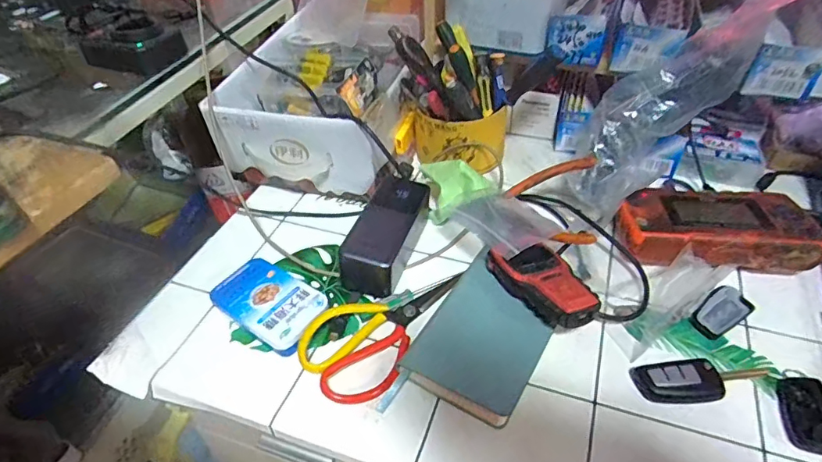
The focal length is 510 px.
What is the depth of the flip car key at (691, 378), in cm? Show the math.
Edges: (629, 372), (769, 372)
True size ≈ 11.4 cm
Size in the image = 769 - 629 = 140 px
Distance from the camera = focal length · true size / size in the image = 510 · 11.4 / 140 = 41.5 cm
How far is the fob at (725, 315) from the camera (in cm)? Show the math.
Edges: (741, 292), (700, 333)
True size ≈ 5.3 cm
Size in the image = √((741 - 700)² + (333 - 292)²) = 58 px
Distance from the camera = focal length · true size / size in the image = 510 · 5.3 / 58 = 46.6 cm
